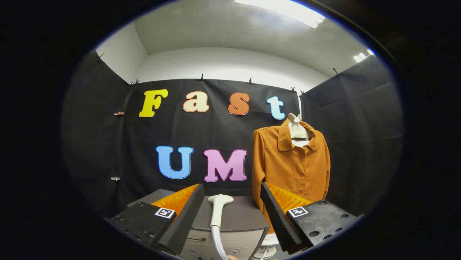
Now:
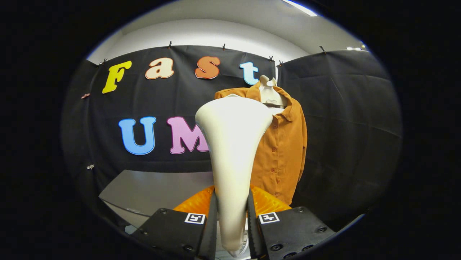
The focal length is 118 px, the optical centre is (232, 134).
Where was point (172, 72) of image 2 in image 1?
[207, 107]
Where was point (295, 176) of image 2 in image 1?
[320, 197]
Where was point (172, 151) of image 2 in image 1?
[206, 178]
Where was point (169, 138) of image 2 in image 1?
[205, 168]
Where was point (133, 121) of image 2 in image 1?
[171, 149]
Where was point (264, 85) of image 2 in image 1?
[292, 121]
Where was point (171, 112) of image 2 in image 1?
[208, 144]
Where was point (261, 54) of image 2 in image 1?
[284, 86]
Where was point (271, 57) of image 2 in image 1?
[293, 89]
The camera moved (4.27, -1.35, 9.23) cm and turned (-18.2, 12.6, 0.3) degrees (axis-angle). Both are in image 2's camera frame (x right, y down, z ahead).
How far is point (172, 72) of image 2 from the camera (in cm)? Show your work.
In image 1: (207, 107)
Lens distortion: too large to triangulate
Depth by eye ~ 68.0 cm
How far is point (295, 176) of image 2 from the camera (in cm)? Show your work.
In image 1: (320, 197)
Lens distortion: too large to triangulate
Depth by eye ~ 44.7 cm
